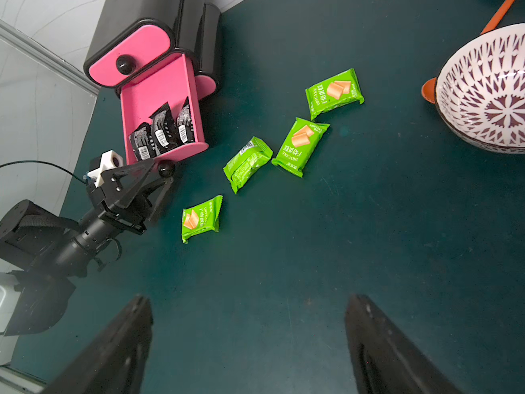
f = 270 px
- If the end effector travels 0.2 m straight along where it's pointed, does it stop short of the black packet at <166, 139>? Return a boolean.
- true
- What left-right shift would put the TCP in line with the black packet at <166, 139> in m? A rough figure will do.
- left: 0.12 m
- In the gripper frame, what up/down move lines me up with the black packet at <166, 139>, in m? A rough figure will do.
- down: 0.08 m
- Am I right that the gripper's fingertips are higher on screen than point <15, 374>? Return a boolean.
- true
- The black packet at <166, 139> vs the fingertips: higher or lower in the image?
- higher
